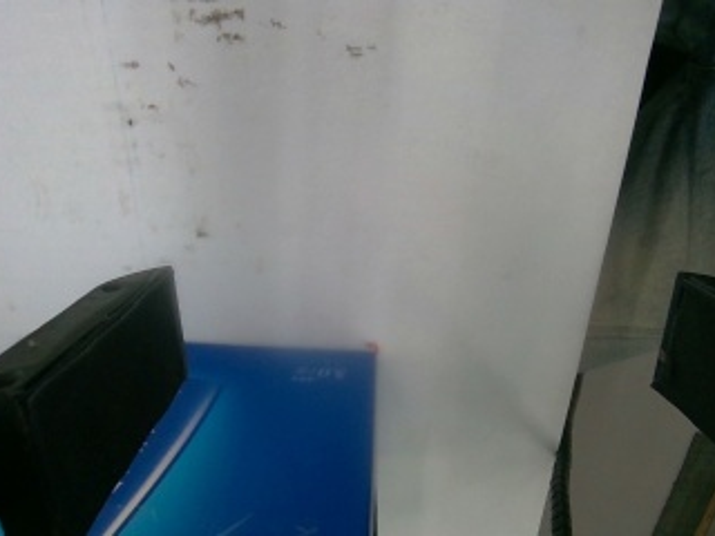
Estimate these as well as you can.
(1) What's the camera's distance to the spot at pixel (398, 226)?
Solution: 30.3 cm
(2) what depth is the spot at pixel (356, 376) at
Solution: 30.8 cm
(3) is the spot at pixel (517, 101) closer than 20 cm to the camera
Return a boolean.
Solution: false
(4) Does the gap between the lens and the spot at pixel (119, 204) exceed 22 cm? Return a boolean.
Solution: true
(5) how far is it the spot at pixel (356, 376) to the spot at pixel (119, 204)
Solution: 18.3 cm
(6) How far is the spot at pixel (526, 275) from me, looking through this camera?
Solution: 31.2 cm
(7) How much distance separates the camera from the spot at pixel (588, 217)?
Solution: 29.6 cm
